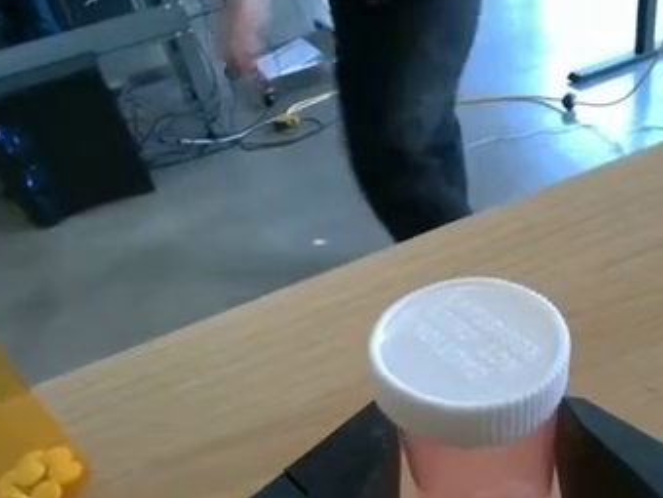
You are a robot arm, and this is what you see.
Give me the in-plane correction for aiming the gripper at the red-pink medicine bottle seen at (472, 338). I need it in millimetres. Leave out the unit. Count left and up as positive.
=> [2, 22]
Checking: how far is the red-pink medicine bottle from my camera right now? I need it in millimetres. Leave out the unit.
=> 93
